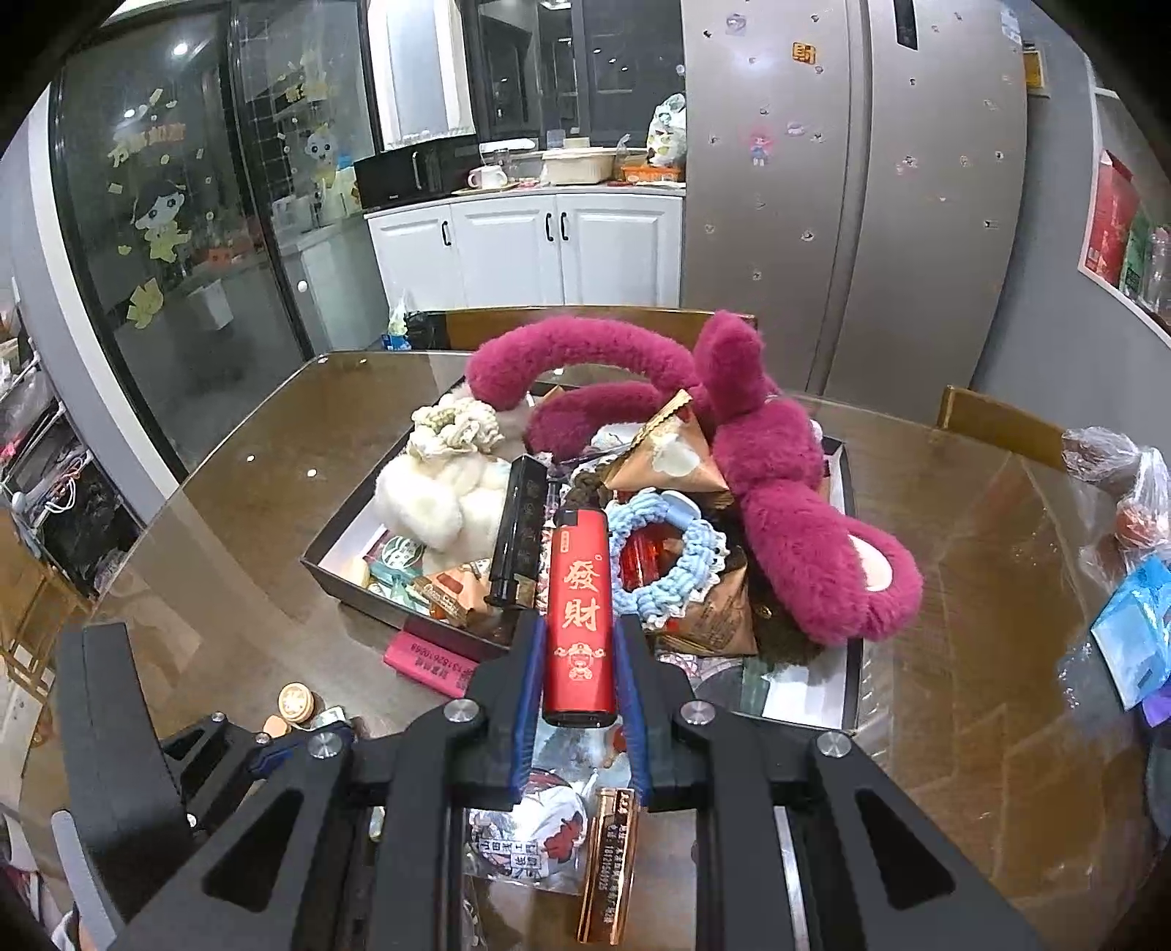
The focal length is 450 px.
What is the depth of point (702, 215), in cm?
90.4
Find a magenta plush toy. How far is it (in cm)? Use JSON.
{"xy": [843, 579], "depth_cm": 15.3}
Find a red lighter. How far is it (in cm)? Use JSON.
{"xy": [579, 675], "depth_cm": 11.3}
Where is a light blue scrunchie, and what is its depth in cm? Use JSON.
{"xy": [664, 599], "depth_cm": 18.1}
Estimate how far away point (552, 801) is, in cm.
17.2
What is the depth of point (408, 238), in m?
1.547
